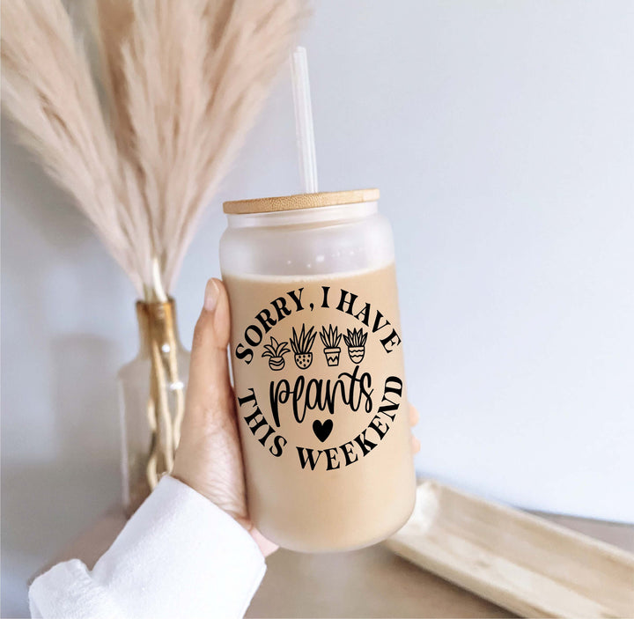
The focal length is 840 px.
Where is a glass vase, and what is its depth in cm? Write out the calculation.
Pixel: (151, 402)
Endpoints: (130, 513), (169, 298)
Span in the image = sqrt((169 - 130)**2 + (513 - 298)**2) = 219 px
Physical span ~ 13.0 cm
Depth = focal length * physical span / span in the image = 840 * 13.0 / 219 = 49.9 cm
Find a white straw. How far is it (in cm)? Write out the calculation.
Pixel: (305, 120)
Endpoints: (298, 47), (310, 192)
Span in the image = sqrt((310 - 298)**2 + (192 - 47)**2) = 145 px
Physical span ~ 6.3 cm
Depth = focal length * physical span / span in the image = 840 * 6.3 / 145 = 36.5 cm
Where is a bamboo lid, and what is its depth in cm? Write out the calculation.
Pixel: (300, 202)
Endpoints: (223, 209), (378, 195)
Span in the image = sqrt((378 - 223)**2 + (209 - 195)**2) = 156 px
Physical span ~ 6.3 cm
Depth = focal length * physical span / span in the image = 840 * 6.3 / 156 = 33.9 cm
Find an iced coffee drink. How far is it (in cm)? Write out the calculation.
Pixel: (319, 369)
Endpoints: (303, 195), (337, 548)
Span in the image = sqrt((337 - 303)**2 + (548 - 195)**2) = 355 px
Physical span ~ 15.0 cm
Depth = focal length * physical span / span in the image = 840 * 15.0 / 355 = 35.5 cm
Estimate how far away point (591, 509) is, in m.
0.474
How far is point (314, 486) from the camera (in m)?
0.356
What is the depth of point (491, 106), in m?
0.434
